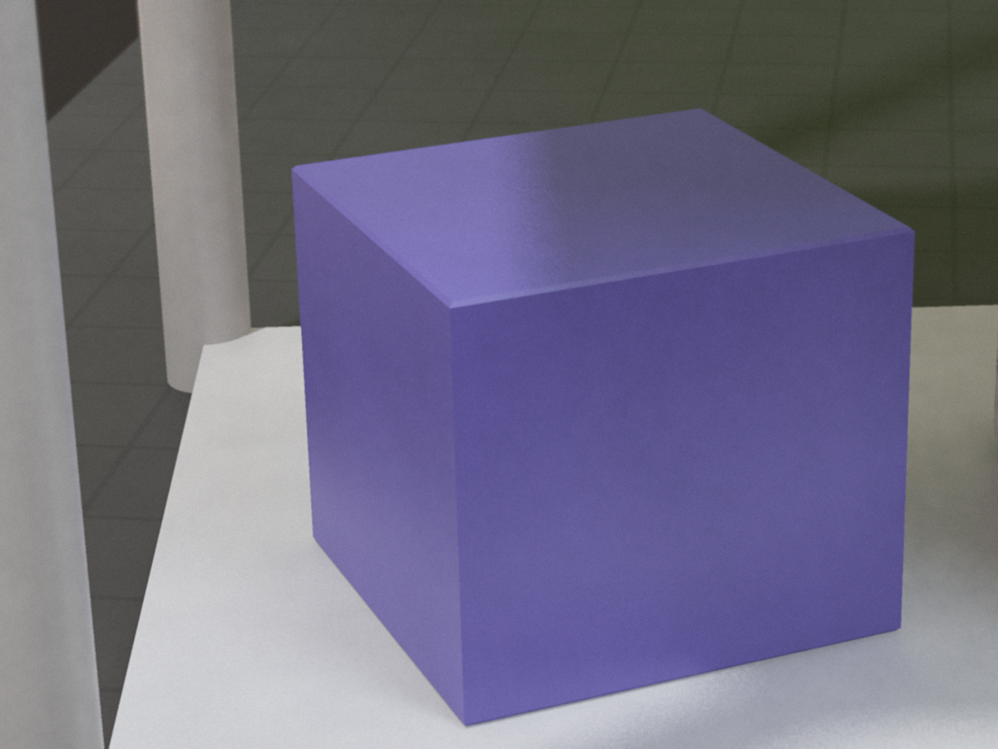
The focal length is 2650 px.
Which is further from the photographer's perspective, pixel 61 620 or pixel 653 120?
pixel 653 120

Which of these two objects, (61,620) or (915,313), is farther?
(915,313)

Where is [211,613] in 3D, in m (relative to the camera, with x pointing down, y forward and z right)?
(0.047, 0.517, -0.056)

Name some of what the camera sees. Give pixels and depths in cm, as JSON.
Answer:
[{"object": "box", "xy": [604, 404], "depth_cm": 46.1}]

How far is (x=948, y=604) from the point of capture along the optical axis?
20.19 inches

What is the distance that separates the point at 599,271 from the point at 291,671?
0.100 metres

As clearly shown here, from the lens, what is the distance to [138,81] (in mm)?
927

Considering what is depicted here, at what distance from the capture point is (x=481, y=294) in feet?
1.465

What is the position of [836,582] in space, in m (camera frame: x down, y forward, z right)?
(0.039, 0.493, 0.063)

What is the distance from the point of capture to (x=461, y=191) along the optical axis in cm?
49.9

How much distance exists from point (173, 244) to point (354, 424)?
0.505ft

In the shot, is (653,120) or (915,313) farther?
(915,313)

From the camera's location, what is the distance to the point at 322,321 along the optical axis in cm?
51.5

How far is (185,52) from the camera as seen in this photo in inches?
24.60

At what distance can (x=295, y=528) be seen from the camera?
1.814 ft

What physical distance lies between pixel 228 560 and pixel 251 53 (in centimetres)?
44.8

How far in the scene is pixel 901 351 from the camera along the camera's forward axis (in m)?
0.481

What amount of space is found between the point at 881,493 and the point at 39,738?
0.180 m
